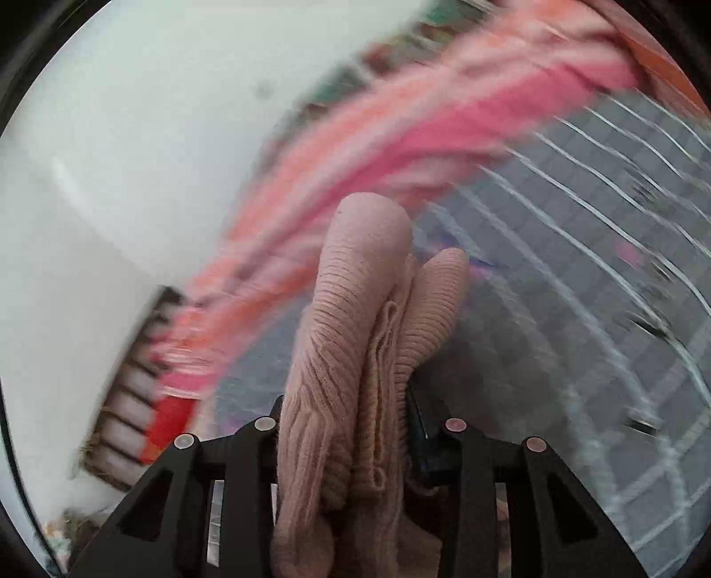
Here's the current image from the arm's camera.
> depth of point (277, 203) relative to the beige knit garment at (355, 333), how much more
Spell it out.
thirty-four centimetres
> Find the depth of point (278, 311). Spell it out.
fifty-six centimetres
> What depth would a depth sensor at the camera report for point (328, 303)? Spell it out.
ten centimetres
